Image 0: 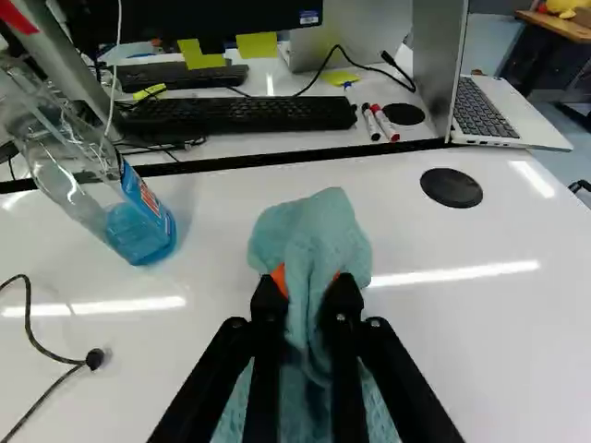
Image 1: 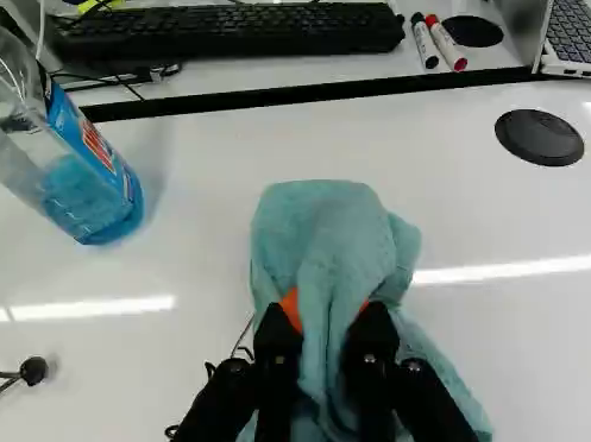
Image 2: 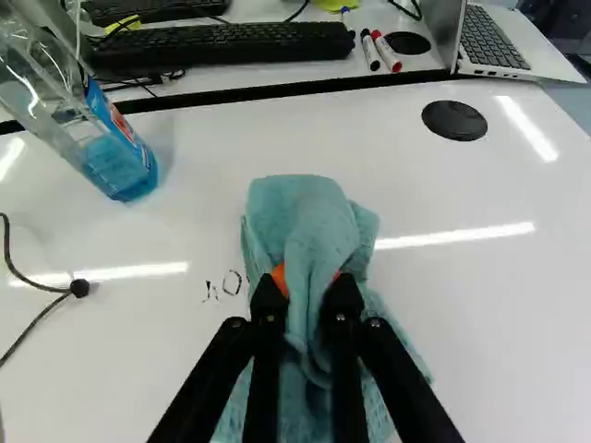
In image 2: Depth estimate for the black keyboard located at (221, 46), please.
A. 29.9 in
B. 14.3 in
B. 14.3 in
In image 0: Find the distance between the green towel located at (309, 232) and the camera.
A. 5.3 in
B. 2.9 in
A. 5.3 in
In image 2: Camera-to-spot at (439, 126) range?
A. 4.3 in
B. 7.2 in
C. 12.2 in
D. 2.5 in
C. 12.2 in
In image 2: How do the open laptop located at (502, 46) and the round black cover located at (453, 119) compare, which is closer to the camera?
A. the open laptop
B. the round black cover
B. the round black cover
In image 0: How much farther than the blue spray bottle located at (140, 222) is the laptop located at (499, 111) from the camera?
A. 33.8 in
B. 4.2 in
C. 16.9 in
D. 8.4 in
D. 8.4 in
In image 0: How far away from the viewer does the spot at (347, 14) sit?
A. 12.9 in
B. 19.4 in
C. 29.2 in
B. 19.4 in
